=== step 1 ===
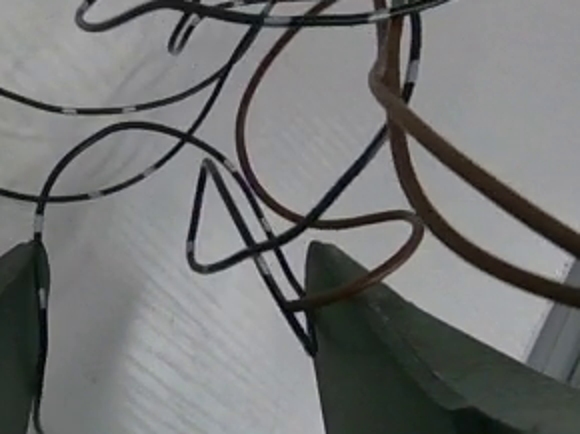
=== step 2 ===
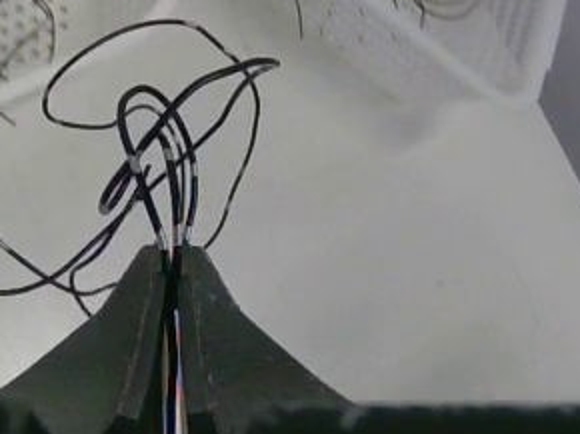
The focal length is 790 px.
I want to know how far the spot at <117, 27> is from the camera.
0.506 m
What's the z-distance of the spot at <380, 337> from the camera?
0.593 m
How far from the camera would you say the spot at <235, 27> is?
0.595 m
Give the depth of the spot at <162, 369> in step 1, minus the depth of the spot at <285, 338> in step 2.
-0.365 m
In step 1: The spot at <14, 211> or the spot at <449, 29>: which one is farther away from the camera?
the spot at <449, 29>
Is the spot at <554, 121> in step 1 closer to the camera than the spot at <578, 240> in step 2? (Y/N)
Y
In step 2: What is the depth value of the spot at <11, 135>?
0.473 m
